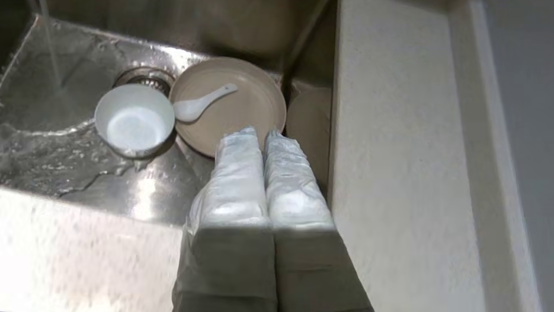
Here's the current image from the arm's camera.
**Grasp planning: width of the small white bowl at (134, 119)? Measure in inches.**
4.9 inches.

**how far away is the cream plate at (250, 107) from the camera in this shot
Measure in inches.**
26.7 inches.

**How far does the camera sit from the white spoon at (202, 103)? Measure in inches.**
26.1 inches.

